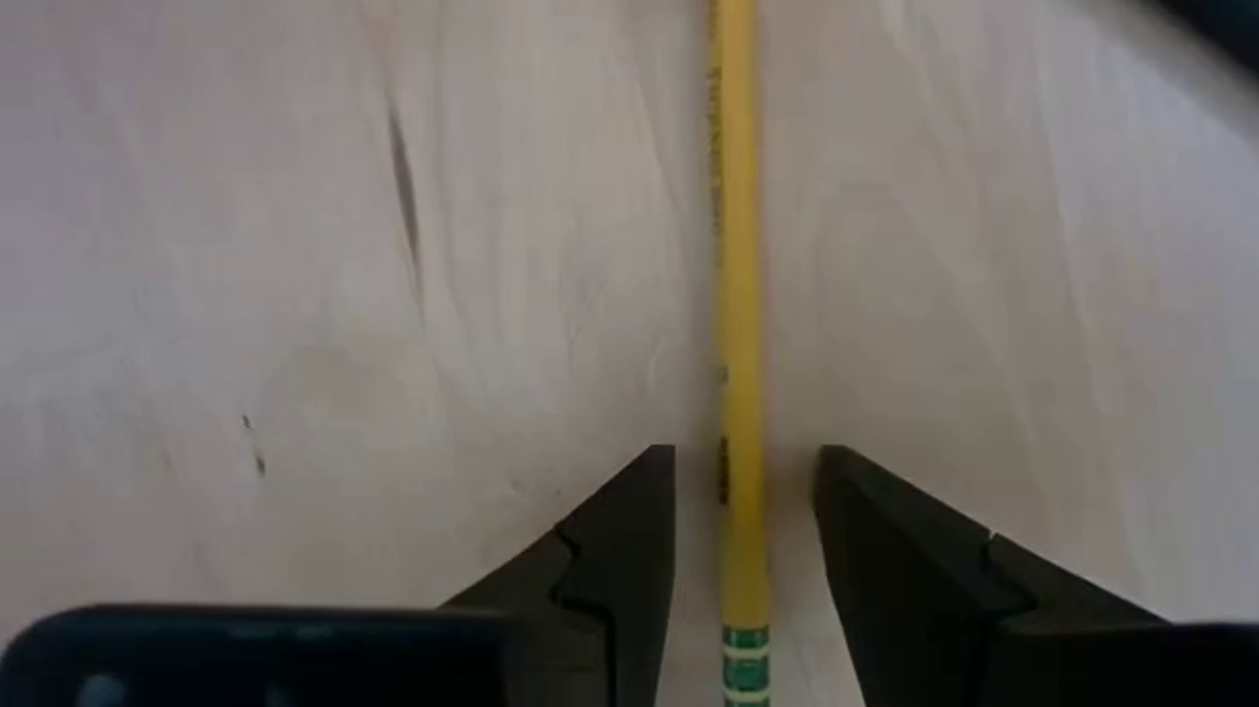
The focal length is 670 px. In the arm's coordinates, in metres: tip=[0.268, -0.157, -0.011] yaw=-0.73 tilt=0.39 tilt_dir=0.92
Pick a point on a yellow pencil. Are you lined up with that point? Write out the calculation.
Yellow pencil: at (734, 292)
Where the gripper would land: (729, 476)
Gap right in the picture ≈ 0.000 m
Gap up in the picture ≈ 0.030 m
Picture right, in the arm's axes = (cos(yaw), sin(yaw)) = (cos(-0.73), sin(-0.73)) = (0.745, -0.667)
Picture up, in the arm's axes = (-sin(yaw), cos(yaw)) = (0.667, 0.745)
Move = gap right × picture right + gap up × picture up = 0.000 × (0.745, -0.667) + 0.030 × (0.667, 0.745) = (0.020, 0.022) m
Goal = tip + move = (0.268, -0.157) + (0.020, 0.022) = (0.288, -0.135) m
Distance to move = √(0.020² + 0.022²) = 0.030 m
Lined up (within 0.02 m)? 0.030 ≥ 0.02, so no
